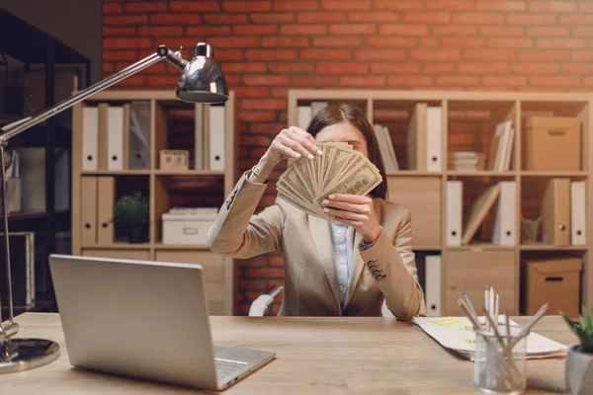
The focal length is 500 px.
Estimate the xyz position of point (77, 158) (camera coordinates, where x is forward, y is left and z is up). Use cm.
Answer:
(260, 115, 20)

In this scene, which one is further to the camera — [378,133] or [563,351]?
[378,133]

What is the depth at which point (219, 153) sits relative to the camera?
2617mm

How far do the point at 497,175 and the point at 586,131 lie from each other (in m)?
0.52

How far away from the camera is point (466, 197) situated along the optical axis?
295cm

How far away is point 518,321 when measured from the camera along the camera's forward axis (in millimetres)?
1322

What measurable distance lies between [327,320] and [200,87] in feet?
2.26

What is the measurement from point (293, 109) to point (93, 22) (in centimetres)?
141

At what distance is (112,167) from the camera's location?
8.52 feet

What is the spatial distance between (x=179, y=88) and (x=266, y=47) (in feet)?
6.60

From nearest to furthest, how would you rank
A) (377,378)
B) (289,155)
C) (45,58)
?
(377,378), (289,155), (45,58)

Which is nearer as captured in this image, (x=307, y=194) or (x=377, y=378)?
(x=377, y=378)

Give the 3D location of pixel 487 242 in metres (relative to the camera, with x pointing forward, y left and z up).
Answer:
(2.74, -1.06, -0.25)

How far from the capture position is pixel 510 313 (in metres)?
2.53

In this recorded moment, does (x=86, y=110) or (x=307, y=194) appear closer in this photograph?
(x=307, y=194)

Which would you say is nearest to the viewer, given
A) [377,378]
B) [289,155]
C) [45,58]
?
[377,378]

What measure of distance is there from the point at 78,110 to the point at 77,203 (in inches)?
19.2

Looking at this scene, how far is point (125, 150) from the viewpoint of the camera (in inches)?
103

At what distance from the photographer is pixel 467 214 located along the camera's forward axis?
9.26ft

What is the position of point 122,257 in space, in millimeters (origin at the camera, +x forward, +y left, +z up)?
(2605, 917, -314)

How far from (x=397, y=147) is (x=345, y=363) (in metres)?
2.13

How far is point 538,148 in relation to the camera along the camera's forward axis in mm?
2598

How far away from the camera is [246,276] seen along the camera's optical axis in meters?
3.01
